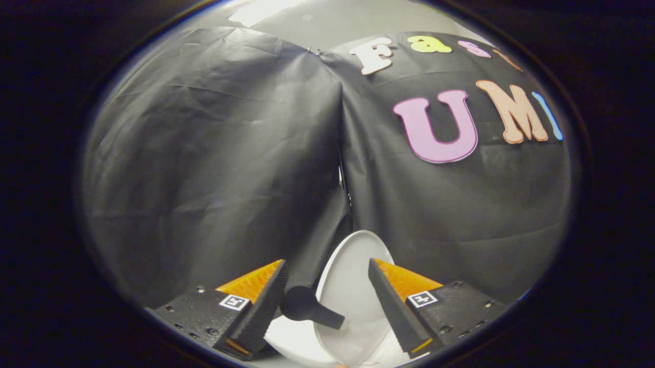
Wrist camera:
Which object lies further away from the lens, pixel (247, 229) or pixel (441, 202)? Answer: The farther one is pixel (441, 202).
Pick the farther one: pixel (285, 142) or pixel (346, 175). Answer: Pixel (346, 175), I'd say.
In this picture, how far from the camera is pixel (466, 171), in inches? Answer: About 15.2 inches.
